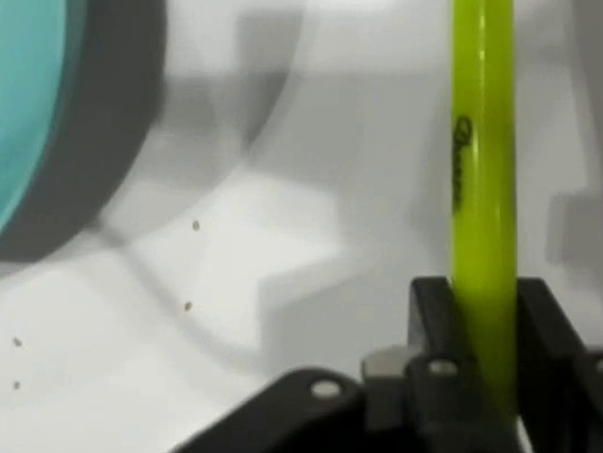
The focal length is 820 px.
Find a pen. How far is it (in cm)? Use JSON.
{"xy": [484, 62], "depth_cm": 15.4}
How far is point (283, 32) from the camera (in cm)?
21.8
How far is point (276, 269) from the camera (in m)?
0.244
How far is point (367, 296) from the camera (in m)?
0.247
